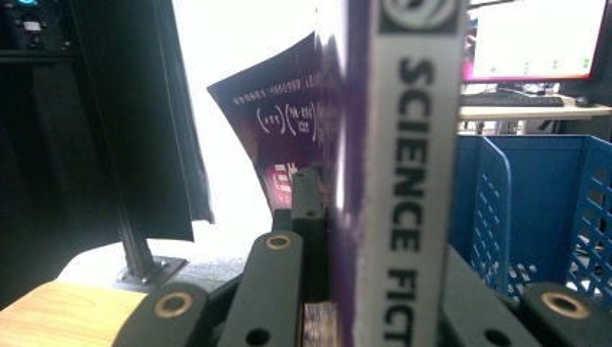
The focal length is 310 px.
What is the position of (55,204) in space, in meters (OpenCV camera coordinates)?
(-1.039, 0.126, 1.296)

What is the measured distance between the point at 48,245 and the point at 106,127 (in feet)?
1.737

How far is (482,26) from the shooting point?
153.1 cm

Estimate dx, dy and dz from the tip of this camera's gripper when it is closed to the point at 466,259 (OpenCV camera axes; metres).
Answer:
(0.161, 0.081, 0.213)

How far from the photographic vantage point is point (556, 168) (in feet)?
0.921

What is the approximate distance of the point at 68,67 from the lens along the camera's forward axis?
1253 millimetres

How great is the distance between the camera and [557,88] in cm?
146.4

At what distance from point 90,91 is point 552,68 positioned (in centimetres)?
200.2

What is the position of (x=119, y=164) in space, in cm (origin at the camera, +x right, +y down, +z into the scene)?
(-83.9, -4.6, 140.8)

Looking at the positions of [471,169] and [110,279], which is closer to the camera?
[471,169]

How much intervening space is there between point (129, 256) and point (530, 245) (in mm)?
1634

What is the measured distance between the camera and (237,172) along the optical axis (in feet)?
6.264

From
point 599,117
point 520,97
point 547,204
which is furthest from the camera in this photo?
point 520,97

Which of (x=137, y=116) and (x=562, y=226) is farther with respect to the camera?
(x=137, y=116)

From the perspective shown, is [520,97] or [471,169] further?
[520,97]

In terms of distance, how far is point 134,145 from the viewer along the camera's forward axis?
4.602 ft

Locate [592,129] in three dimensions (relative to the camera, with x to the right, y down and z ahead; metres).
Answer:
(1.180, -0.184, 1.275)

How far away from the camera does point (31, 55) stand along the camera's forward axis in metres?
1.105

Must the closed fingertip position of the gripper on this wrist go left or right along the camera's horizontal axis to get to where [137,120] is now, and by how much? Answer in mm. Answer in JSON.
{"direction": "left", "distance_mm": 743}

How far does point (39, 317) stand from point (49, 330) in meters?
0.048

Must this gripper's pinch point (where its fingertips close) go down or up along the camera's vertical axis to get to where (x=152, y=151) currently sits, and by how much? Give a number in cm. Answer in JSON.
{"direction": "up", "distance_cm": 11.3}

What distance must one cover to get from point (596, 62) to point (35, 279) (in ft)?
7.921

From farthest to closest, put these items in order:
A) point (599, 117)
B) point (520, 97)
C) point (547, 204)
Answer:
point (520, 97) > point (599, 117) > point (547, 204)

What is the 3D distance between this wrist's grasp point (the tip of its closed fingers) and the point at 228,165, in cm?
185.0

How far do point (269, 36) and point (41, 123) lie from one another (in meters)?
1.074

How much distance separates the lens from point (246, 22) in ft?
5.303

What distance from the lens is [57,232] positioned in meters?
1.310
